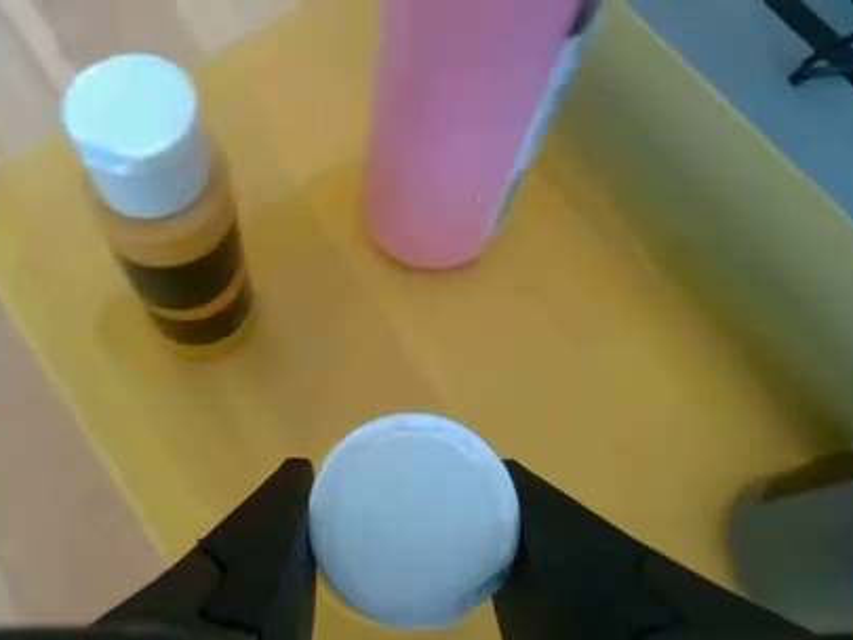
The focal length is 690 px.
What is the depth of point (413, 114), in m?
0.172
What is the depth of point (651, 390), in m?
0.225
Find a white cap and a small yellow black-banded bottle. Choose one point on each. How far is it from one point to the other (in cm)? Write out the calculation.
White cap: pixel (127, 112), depth ≈ 13.5 cm
Small yellow black-banded bottle: pixel (156, 167), depth ≈ 13.6 cm
Difference across the image ≈ 1.2 cm
Depth difference = 13.6 - 13.5 = 0.1 cm
Distance = sqrt(difference across the image^2 + depth difference^2) = sqrt(1.2^2 + 0.1^2) = 1.2 cm
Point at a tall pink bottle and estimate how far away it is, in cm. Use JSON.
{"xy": [479, 60], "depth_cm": 14.7}
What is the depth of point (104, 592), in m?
0.200
